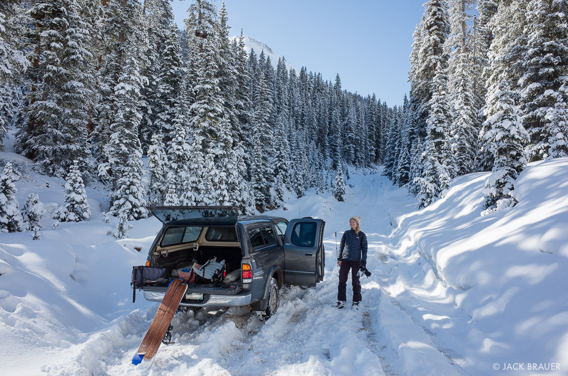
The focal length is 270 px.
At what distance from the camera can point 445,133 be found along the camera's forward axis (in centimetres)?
2177

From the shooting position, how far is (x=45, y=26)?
720 inches

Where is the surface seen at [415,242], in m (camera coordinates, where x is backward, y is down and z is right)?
(-10.80, 2.16, 5.23)

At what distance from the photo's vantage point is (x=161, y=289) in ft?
15.8

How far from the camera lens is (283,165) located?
35875mm

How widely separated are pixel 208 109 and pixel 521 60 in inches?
801

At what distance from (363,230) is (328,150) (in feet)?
180

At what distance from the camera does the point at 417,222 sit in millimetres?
13938

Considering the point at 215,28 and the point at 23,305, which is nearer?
the point at 23,305

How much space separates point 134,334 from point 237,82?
29.0m

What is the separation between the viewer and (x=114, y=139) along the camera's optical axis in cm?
1747

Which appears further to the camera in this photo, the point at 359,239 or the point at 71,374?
the point at 359,239

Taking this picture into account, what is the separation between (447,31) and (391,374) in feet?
115

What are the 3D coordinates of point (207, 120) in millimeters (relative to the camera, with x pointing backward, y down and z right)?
(-20984, -5242, -5944)

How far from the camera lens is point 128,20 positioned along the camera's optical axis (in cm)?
2102

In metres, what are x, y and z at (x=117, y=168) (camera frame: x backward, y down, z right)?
(-17.25, -1.21, -10.55)

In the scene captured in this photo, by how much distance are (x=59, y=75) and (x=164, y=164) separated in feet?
29.2

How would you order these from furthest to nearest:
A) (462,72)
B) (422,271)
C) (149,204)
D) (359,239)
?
(462,72) → (149,204) → (422,271) → (359,239)

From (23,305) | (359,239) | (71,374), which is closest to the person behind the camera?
(71,374)

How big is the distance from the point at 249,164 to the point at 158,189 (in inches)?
479

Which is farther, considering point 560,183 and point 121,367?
point 560,183

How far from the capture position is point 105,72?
897 inches

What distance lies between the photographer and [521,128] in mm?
10672
